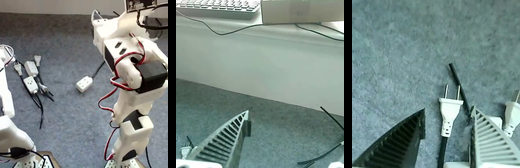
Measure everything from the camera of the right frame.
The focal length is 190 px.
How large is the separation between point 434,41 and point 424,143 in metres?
0.10

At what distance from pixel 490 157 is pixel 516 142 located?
13.2 centimetres

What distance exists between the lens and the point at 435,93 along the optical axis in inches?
7.46

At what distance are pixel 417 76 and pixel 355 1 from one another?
0.10m

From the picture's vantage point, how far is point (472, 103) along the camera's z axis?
0.20 metres

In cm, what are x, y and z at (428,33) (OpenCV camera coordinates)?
(-0.7, -5.2, 19.4)

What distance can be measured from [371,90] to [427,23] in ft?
0.29

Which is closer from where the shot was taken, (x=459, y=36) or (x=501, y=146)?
(x=501, y=146)

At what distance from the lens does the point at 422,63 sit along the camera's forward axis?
0.624 ft

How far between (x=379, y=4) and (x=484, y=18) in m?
0.11

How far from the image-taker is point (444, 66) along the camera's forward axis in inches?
7.61

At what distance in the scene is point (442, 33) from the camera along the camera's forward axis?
7.72 inches

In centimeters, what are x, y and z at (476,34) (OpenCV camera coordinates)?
(4.3, -5.3, 20.1)

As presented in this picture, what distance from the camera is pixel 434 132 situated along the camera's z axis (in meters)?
0.19

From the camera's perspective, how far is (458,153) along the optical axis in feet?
0.62

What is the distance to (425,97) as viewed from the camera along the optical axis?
0.616 feet

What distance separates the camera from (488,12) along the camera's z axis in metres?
0.20

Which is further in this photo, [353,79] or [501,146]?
[353,79]

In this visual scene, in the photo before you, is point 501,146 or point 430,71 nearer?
point 501,146

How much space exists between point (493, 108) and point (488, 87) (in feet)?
0.07

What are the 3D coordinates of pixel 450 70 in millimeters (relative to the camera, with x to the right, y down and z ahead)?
(15, -14, 194)
